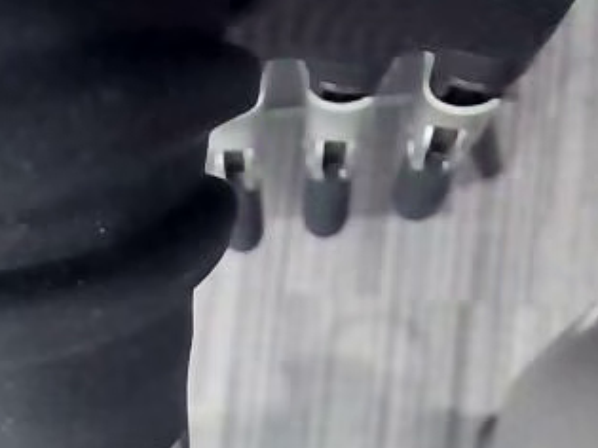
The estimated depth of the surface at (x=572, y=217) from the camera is 0.60 meters.
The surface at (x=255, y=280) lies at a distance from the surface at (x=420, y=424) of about 0.27 meters.
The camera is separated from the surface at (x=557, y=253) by 0.60 meters.
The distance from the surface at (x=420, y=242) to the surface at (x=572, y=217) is 0.15 meters.
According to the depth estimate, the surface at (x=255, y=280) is 0.74 meters from the camera.
